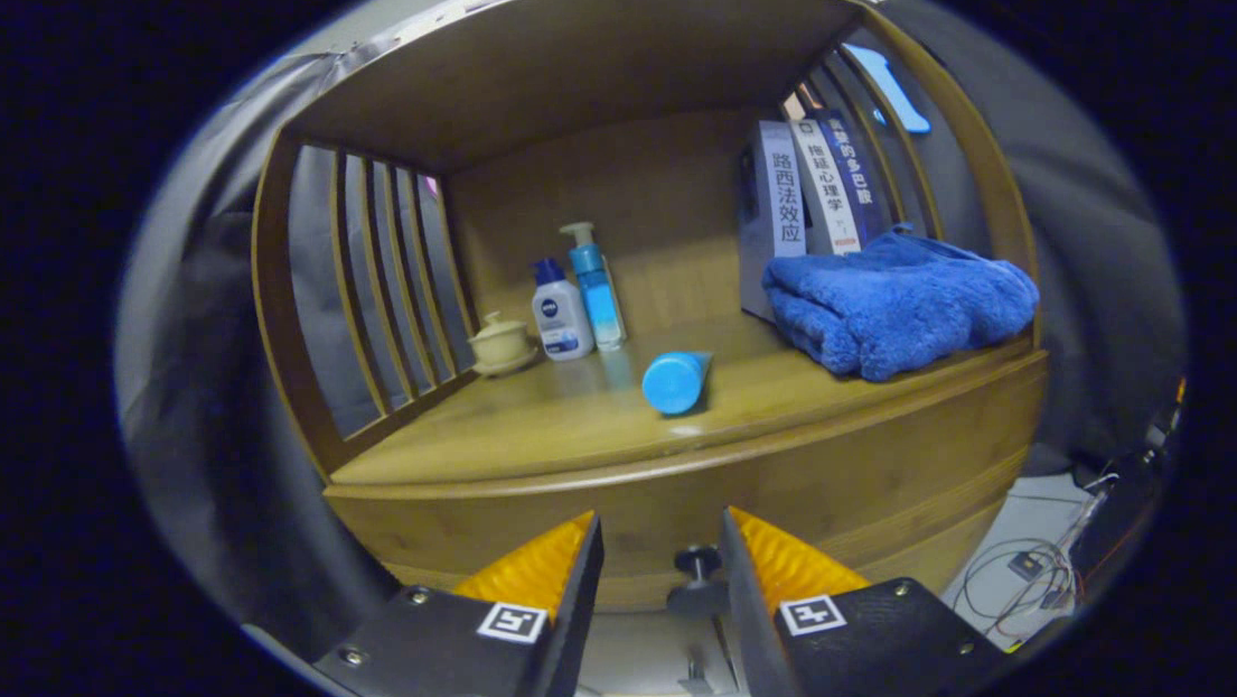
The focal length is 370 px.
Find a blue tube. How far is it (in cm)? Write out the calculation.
Position in the image: (676, 381)
Edges: (641, 381), (706, 386)
Span in pixels = √((706 − 641)² + (386 − 381)²) = 65 px
Real span ≈ 3.4 cm
Depth = focal length × real span ÷ span in pixels = 370 × 3.4 ÷ 65 = 19.4 cm
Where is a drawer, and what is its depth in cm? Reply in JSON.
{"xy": [719, 496], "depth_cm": 16.3}
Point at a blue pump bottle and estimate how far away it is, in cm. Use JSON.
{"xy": [596, 286], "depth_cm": 42.0}
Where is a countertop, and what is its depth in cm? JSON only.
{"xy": [495, 435], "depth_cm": 21.9}
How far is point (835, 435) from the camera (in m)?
0.154
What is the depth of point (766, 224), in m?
0.336
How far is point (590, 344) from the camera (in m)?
0.429
